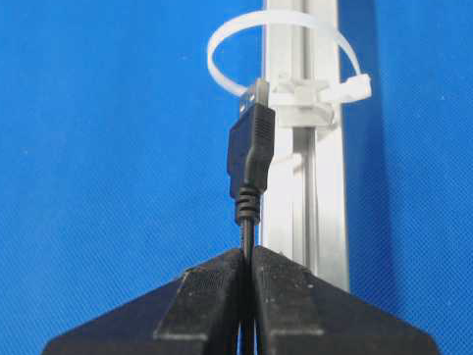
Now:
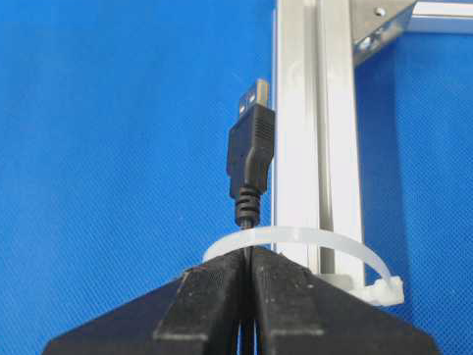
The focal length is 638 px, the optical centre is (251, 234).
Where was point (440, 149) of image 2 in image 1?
[411, 6]
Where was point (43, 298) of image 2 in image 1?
[69, 121]
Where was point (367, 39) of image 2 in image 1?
out of view
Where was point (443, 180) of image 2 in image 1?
[413, 31]
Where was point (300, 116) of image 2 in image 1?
out of view
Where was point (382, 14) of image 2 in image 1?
out of view
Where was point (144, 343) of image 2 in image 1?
on the gripper
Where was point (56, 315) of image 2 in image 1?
[80, 133]
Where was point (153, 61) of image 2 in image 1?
out of view
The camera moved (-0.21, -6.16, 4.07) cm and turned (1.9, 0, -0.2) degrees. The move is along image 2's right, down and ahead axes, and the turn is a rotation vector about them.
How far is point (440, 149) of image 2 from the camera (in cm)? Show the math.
In image 1: (411, 6)
Lens distortion: small
With the camera's turn undone = (411, 6) rotated by (-1.9, 0, 0.2) degrees = (410, 30)
Shift in y = 30 - 149 = -119 px
Pixels from centre = 30 - 234 = -204 px
Depth = (focal length · move down - pixels from centre · move ahead) / shift = (638 · (-6.16) - (-204) · 4.07) / (-119) = (-3930.08 - (-830.28)) / (-119) = -3099.8 / (-119) = 26.0 cm
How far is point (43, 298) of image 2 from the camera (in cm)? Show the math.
In image 1: (69, 121)
Lens distortion: small
With the camera's turn undone = (69, 121) rotated by (-1.9, 0, 0.2) degrees = (70, 142)
Shift in y = 142 - 298 = -156 px
Pixels from centre = 142 - 234 = -92 px
Depth = (focal length · move down - pixels from centre · move ahead) / shift = (638 · (-6.16) - (-92) · 4.07) / (-156) = (-3930.08 - (-374.44)) / (-156) = -3555.64 / (-156) = 22.8 cm
